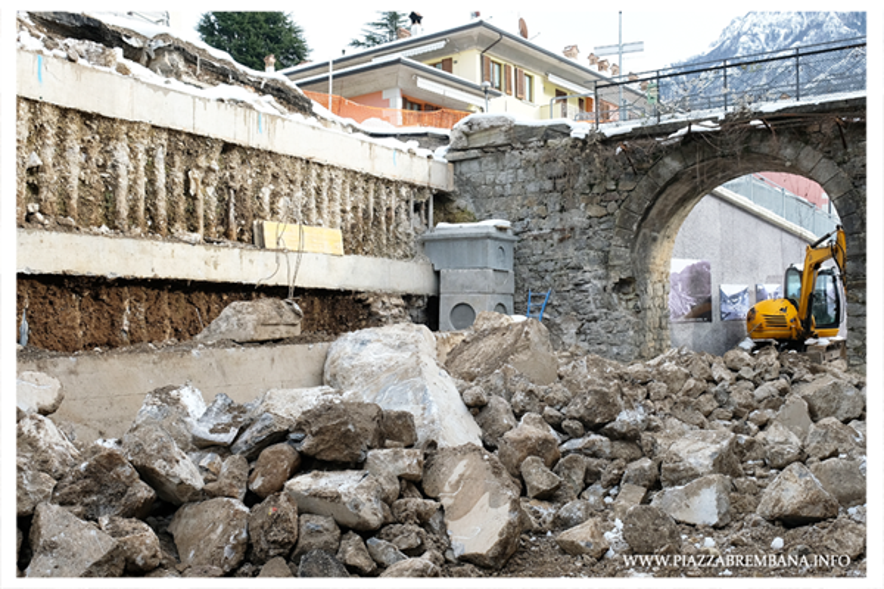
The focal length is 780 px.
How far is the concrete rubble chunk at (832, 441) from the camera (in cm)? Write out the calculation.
Edge pixels: (805, 438), (861, 438)
Real span ≈ 37.9 cm
Span in the image = 861 − 805 = 56 px
Depth = focal length × real span ÷ span in the image = 780 × 37.9 ÷ 56 = 527.9 cm
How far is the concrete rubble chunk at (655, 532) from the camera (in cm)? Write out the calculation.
Edge pixels: (622, 530), (679, 530)
Real span ≈ 28.2 cm
Span in the image = 679 − 622 = 57 px
Depth = focal length × real span ÷ span in the image = 780 × 28.2 ÷ 57 = 385.9 cm
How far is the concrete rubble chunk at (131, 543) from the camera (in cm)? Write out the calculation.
Edge pixels: (116, 516), (149, 571)
Real span ≈ 28.0 cm
Span in the image = √((149 − 116)² + (571 − 516)²) = 64 px
Depth = focal length × real span ÷ span in the image = 780 × 28.0 ÷ 64 = 341.2 cm
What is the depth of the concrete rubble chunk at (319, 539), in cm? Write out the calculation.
Edge pixels: (297, 538), (340, 538)
Real span ≈ 19.7 cm
Span in the image = 340 − 297 = 43 px
Depth = focal length × real span ÷ span in the image = 780 × 19.7 ÷ 43 = 357.3 cm
